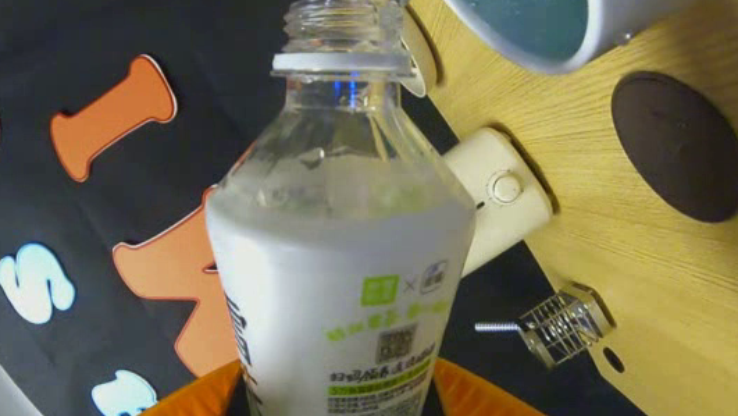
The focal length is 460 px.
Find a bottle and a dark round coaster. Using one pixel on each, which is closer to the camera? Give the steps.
Bottle: at (339, 205), depth ≈ 8.3 cm
Dark round coaster: at (678, 139), depth ≈ 18.5 cm
Depths: 8.3 < 18.5
Closer: bottle
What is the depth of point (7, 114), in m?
0.834
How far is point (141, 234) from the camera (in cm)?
77.1
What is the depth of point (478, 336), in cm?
71.9
